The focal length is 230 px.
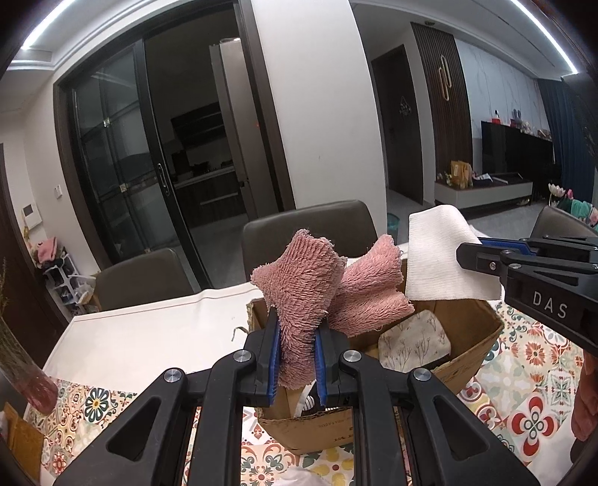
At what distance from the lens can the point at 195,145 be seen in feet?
9.580

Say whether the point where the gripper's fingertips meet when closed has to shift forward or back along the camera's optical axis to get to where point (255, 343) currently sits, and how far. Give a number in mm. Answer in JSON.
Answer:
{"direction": "back", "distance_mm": 46}

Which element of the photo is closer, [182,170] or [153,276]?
[153,276]

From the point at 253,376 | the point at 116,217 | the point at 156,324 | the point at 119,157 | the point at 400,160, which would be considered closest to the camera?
the point at 253,376

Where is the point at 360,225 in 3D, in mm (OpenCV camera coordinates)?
(175, -78, 613)

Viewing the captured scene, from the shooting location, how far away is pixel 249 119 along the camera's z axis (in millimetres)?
1203

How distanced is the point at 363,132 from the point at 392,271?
4.273 feet

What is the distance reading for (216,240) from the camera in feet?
8.986

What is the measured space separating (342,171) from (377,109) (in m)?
2.515

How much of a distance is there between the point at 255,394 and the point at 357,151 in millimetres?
1374

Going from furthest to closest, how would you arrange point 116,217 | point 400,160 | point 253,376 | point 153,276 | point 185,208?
point 185,208, point 400,160, point 116,217, point 153,276, point 253,376

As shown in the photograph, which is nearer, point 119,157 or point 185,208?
point 119,157

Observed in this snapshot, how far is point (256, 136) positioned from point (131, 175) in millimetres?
870

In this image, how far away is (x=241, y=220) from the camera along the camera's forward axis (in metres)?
3.162

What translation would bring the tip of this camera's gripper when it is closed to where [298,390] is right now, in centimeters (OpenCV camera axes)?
(0.3, 15.5, 15.2)

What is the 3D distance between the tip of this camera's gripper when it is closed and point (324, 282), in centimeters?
4.1

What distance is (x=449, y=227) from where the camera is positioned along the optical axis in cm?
15.1

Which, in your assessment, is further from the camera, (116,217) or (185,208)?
(185,208)

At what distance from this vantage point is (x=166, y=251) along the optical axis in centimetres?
57.4

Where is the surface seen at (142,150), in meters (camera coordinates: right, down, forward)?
(-0.979, -0.660, 1.110)

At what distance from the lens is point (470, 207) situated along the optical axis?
6.220 ft

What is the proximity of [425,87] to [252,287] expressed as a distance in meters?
2.644

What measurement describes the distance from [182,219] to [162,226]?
0.187 metres

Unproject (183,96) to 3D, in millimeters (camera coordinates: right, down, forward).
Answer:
(-1628, -2277, 2447)

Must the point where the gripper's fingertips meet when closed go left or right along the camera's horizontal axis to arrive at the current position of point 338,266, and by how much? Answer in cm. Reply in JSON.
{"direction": "right", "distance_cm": 1.9}

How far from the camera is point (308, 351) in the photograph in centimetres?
9.4

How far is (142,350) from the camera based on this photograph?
1.294ft
